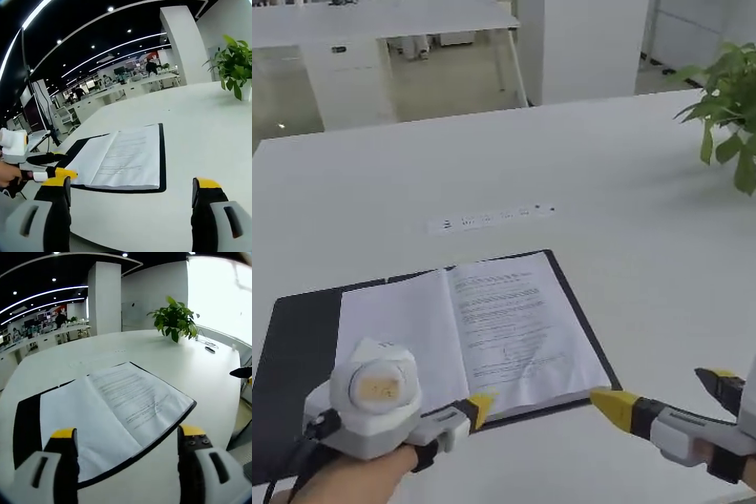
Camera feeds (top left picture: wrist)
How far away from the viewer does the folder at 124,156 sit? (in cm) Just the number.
34.9
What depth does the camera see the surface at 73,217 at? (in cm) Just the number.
20.2
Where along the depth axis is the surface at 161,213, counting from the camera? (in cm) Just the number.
16.6
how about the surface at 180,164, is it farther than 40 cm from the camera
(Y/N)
N
